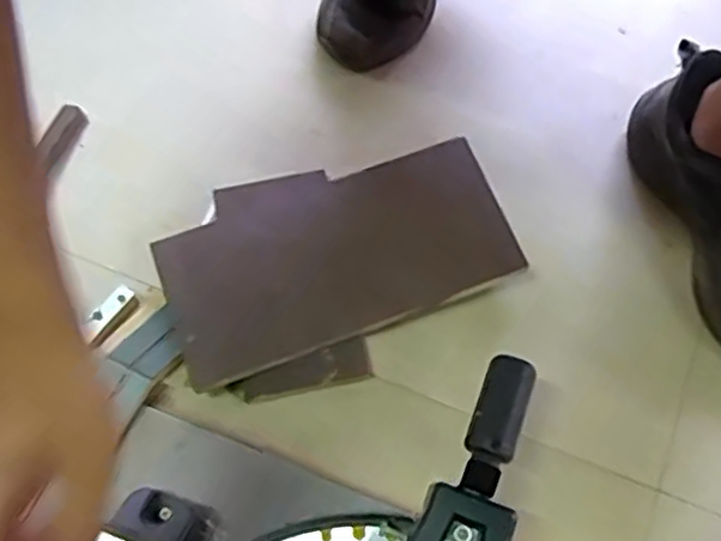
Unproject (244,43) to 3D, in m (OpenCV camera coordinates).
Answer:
(-0.125, -0.246, 0.806)

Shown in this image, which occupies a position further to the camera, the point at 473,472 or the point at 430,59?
the point at 430,59

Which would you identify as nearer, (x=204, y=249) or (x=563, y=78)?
(x=204, y=249)

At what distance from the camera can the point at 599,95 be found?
0.764 m

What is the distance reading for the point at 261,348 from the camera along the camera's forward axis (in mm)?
622

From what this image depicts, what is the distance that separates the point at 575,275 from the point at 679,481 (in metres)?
0.195

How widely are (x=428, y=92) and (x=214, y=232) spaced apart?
269 millimetres

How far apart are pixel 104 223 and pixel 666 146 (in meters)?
0.540

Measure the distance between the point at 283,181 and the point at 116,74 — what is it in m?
0.204

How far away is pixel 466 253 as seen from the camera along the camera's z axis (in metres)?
0.645

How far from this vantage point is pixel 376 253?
65.6 cm

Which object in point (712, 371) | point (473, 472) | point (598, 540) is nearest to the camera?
point (473, 472)

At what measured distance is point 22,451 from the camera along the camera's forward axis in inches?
12.04

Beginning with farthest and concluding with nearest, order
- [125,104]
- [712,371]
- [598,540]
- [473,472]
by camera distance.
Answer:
[125,104], [712,371], [598,540], [473,472]

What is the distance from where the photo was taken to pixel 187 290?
2.093 feet

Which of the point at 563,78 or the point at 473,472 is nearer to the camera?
the point at 473,472

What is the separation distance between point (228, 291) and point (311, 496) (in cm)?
18.8

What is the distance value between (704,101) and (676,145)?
4.1 cm

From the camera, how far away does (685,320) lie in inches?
26.50

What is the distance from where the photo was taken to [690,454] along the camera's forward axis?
63.2 cm

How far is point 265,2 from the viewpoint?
80.3cm

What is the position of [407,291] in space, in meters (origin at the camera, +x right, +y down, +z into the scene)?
(0.041, 0.018, 0.641)

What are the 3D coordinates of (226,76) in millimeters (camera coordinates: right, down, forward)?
(-145, -211, 806)
